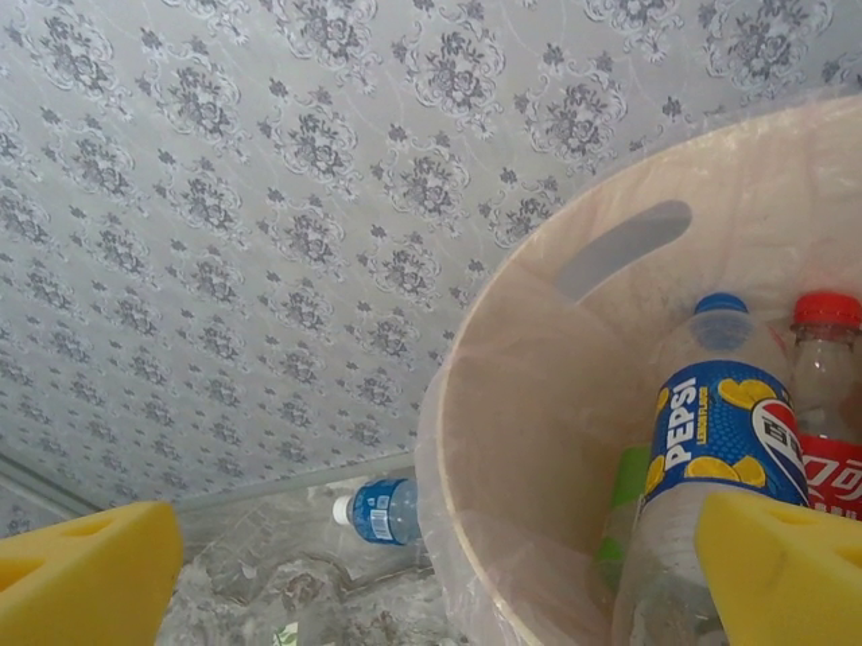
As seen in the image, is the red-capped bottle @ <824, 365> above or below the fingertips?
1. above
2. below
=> 1
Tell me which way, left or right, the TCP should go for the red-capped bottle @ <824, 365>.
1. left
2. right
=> 2
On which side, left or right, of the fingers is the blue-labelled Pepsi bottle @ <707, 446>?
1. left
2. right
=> 2
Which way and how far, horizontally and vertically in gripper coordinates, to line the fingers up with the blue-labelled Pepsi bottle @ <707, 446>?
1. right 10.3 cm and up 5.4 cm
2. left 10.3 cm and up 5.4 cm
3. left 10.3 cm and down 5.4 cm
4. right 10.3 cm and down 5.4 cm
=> 4
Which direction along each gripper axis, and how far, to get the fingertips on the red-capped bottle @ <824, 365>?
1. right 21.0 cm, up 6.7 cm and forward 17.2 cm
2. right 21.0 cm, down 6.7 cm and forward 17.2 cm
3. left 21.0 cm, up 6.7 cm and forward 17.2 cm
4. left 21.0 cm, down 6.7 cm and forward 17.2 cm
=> 2
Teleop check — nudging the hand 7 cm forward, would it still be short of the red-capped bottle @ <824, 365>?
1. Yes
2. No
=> 1
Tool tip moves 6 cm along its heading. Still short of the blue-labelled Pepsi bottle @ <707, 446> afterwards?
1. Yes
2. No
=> 1
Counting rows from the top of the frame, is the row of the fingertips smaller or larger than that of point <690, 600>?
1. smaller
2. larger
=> 1
